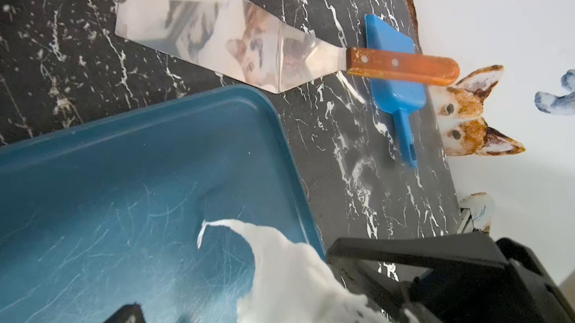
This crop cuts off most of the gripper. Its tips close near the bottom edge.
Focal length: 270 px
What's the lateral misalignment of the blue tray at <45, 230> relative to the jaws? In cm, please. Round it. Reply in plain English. For the blue tray at <45, 230>: 12 centimeters to the left.
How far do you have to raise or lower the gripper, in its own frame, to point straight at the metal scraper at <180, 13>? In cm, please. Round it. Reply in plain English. That's 9 centimeters up, gripper frame.
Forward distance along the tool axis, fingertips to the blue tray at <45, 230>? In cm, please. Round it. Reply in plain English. The blue tray at <45, 230>: 5 centimeters.
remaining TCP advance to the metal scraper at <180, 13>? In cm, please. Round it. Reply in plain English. 16 centimeters along the approach axis.
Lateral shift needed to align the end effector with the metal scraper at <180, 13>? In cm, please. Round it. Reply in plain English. It comes to 7 centimeters to the left.
